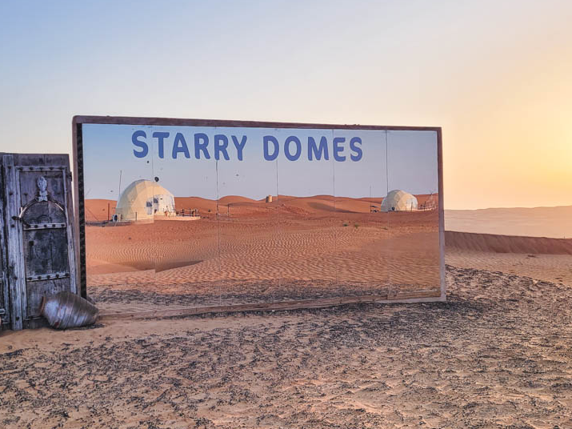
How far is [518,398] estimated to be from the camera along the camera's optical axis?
4.77 m

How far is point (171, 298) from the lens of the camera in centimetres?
889

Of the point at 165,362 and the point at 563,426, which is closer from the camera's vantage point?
the point at 563,426

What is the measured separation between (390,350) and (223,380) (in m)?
2.38

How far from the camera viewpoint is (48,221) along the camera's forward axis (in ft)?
24.1

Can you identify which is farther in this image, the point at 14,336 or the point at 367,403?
the point at 14,336

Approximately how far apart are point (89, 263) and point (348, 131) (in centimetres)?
512

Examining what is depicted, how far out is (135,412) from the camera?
421 centimetres

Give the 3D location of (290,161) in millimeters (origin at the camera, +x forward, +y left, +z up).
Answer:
(8864, -78, 949)

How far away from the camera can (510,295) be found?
37.9 feet

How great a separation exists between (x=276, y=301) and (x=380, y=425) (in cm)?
495

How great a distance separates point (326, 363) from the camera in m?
5.75

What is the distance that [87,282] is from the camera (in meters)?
7.80

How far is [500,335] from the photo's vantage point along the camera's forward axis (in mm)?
7485

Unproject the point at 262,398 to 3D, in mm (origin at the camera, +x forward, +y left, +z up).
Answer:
(4590, 219, -1716)

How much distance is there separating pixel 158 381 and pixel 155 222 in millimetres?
3513

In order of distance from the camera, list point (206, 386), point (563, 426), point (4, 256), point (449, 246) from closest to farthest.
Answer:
point (563, 426), point (206, 386), point (4, 256), point (449, 246)

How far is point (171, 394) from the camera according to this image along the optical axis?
467 cm

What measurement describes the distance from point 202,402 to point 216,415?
1.16 ft

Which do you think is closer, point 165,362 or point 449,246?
point 165,362

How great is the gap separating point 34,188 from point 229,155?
3.10 metres

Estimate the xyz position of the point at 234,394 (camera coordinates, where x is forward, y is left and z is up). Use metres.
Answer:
(4.68, 0.49, -1.72)

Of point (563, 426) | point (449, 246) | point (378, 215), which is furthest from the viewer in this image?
point (449, 246)
